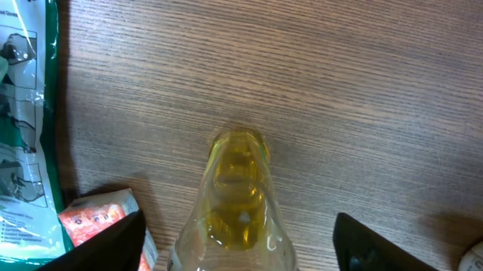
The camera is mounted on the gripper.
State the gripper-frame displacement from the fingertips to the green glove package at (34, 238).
left 0.176 meters, down 0.096 meters and forward 0.079 meters
